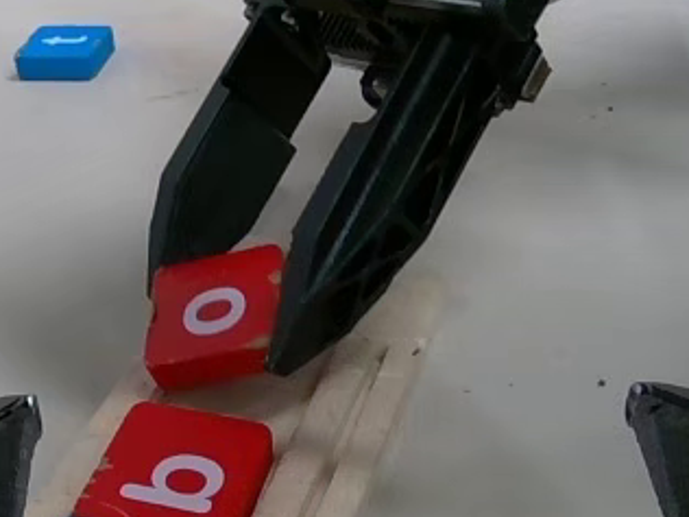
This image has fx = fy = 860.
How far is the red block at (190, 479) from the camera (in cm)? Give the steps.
Physical size ≈ 3.1 cm
Endpoints: (107, 448), (253, 503)
Size in pixels = sqrt((253 - 107)^2 + (503 - 448)^2) = 156 px
Depth = focal length * physical size / size in pixels = 860 * 3.1 / 156 = 17.1 cm
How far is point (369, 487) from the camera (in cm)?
17.4
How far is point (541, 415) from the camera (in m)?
0.187
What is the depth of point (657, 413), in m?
0.100
